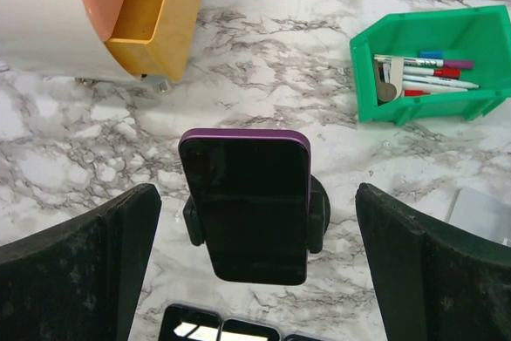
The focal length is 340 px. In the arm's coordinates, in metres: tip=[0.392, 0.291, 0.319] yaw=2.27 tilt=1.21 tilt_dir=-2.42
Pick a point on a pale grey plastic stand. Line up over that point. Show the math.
Pale grey plastic stand: pixel (472, 214)
Where the gripper would land: (268, 213)
Offset right in the image ≈ 0.227 m
Offset up in the image ≈ 0.025 m
Image right, in the arm's axes = (cos(yaw), sin(yaw)) = (cos(2.27), sin(2.27)) = (-0.644, 0.765)
Image up, in the arm's axes = (-sin(yaw), cos(yaw)) = (-0.765, -0.644)
Move = offset right * image right + offset up * image up = 0.227 * (-0.644, 0.765) + 0.025 * (-0.765, -0.644) = (-0.165, 0.158) m
Target = tip + move = (0.392, 0.291) + (-0.165, 0.158) = (0.227, 0.449) m
Distance to move = sqrt((-0.165)^2 + 0.158^2) = 0.228 m
Lined up before moving (within 0.02 m)? 0.228 >= 0.02, so no
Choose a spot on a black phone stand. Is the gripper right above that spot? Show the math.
Black phone stand: pixel (319, 208)
Where the gripper would land: (268, 213)
Offset right in the image ≈ 0.030 m
Offset up in the image ≈ 0.002 m
Image right, in the arm's axes = (cos(yaw), sin(yaw)) = (cos(2.27), sin(2.27)) = (-0.644, 0.765)
Image up, in the arm's axes = (-sin(yaw), cos(yaw)) = (-0.765, -0.644)
Move = offset right * image right + offset up * image up = 0.030 * (-0.644, 0.765) + 0.002 * (-0.765, -0.644) = (-0.021, 0.022) m
Target = tip + move = (0.392, 0.291) + (-0.021, 0.022) = (0.371, 0.313) m
Distance to move = sqrt((-0.021)^2 + 0.022^2) = 0.030 m
Lined up (within 0.02 m)? 0.030 >= 0.02, so no
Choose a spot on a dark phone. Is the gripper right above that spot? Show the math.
Dark phone: pixel (241, 337)
Where the gripper would land: (268, 213)
Offset right in the image ≈ -0.055 m
Offset up in the image ≈ -0.108 m
Image right, in the arm's axes = (cos(yaw), sin(yaw)) = (cos(2.27), sin(2.27)) = (-0.644, 0.765)
Image up, in the arm's axes = (-sin(yaw), cos(yaw)) = (-0.765, -0.644)
Move = offset right * image right + offset up * image up = -0.055 * (-0.644, 0.765) + (-0.108) * (-0.765, -0.644) = (0.118, 0.027) m
Target = tip + move = (0.392, 0.291) + (0.118, 0.027) = (0.510, 0.318) m
Distance to move = sqrt(0.118^2 + 0.027^2) = 0.121 m
Lined up (within 0.02 m)? 0.121 >= 0.02, so no
